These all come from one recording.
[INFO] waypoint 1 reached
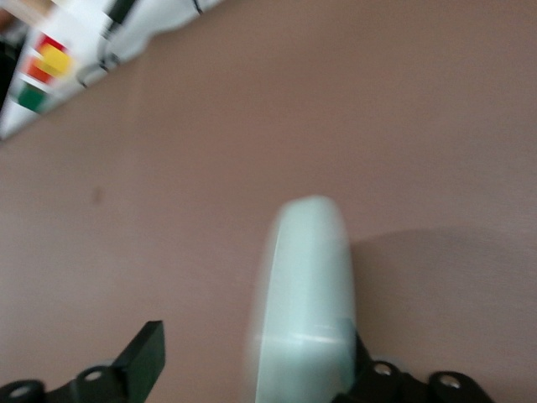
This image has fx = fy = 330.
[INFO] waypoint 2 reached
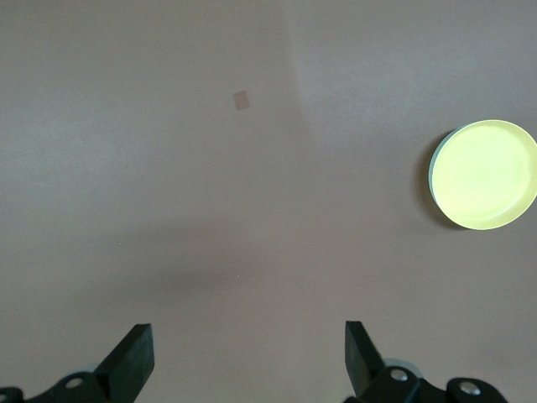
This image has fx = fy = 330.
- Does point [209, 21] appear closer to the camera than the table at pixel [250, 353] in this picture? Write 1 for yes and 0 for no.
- 1
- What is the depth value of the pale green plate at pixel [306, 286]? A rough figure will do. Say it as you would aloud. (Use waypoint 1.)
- twenty-six centimetres
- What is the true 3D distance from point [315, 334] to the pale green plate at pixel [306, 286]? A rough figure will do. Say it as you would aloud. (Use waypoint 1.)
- four centimetres
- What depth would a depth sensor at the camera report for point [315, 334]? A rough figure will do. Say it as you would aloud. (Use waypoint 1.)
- twenty-three centimetres
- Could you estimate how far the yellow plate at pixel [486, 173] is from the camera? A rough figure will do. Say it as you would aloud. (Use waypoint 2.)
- fifty-eight centimetres
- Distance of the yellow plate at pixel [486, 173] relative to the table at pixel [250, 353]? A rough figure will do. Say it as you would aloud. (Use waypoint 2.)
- fifty-five centimetres
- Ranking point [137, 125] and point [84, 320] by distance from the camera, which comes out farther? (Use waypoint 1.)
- point [137, 125]
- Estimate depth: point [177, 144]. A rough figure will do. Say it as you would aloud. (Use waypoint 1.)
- forty-five centimetres
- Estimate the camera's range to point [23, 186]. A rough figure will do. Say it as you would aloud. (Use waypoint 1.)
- seventy-two centimetres
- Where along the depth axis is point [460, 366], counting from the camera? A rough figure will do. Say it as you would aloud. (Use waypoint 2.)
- sixty-four centimetres
